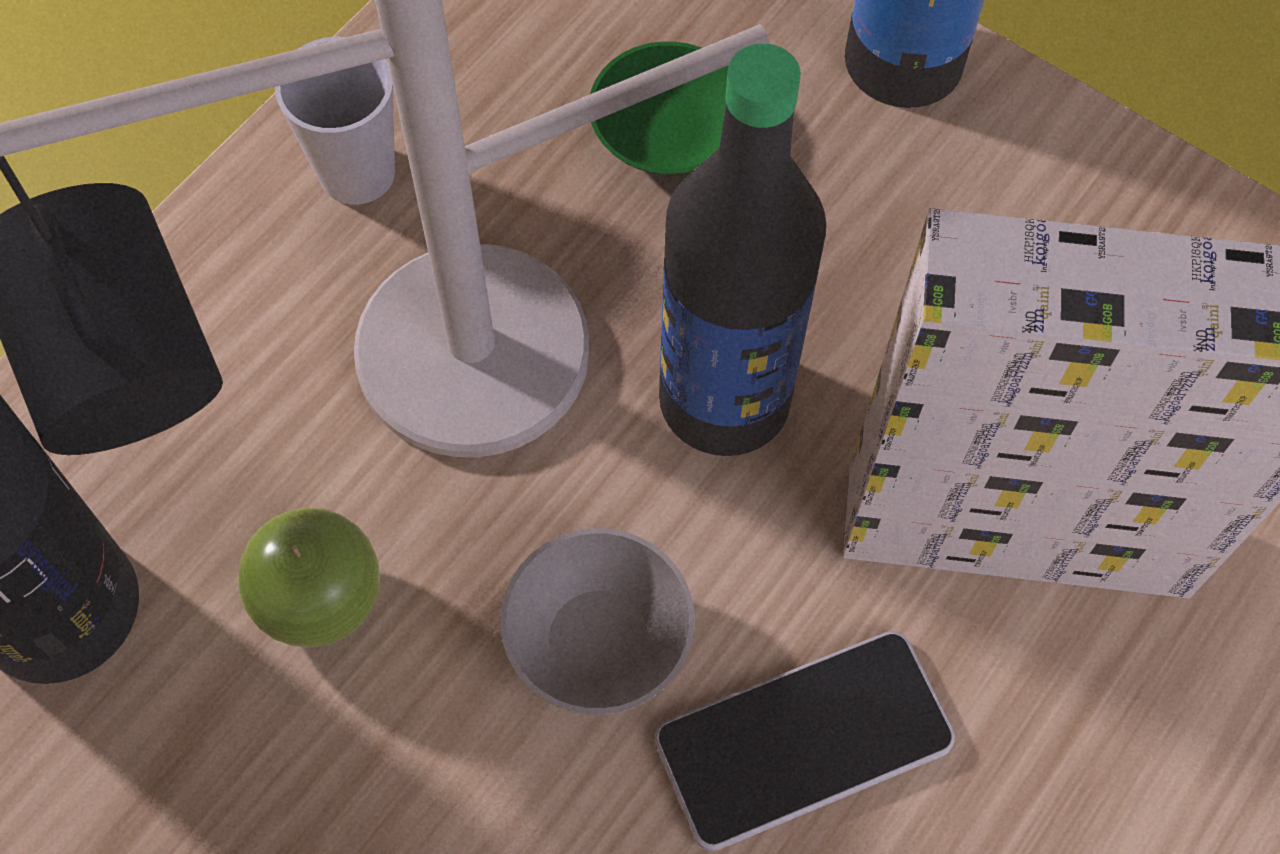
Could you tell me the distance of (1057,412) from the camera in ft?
2.36

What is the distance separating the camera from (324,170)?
38.07 inches

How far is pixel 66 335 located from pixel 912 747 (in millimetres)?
463

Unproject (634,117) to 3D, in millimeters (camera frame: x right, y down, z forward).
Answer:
(-3, -192, 1027)

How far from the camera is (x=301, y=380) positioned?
95.3 centimetres

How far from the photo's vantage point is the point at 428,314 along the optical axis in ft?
3.14

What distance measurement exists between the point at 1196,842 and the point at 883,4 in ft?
1.62

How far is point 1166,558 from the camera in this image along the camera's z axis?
0.85 m

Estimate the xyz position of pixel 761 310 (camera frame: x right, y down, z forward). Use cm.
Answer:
(5.7, -5.5, 78.3)

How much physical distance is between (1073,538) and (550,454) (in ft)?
0.95

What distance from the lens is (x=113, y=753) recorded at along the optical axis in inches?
33.91

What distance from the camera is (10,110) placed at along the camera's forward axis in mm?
1828

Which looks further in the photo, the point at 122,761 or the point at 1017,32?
the point at 1017,32

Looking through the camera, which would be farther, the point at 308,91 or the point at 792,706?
the point at 308,91

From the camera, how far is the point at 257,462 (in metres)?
0.93

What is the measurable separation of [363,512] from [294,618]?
9.9 cm

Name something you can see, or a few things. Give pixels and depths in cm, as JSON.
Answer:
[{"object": "bottle", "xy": [740, 268], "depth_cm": 75.7}]

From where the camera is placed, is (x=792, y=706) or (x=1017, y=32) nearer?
(x=792, y=706)
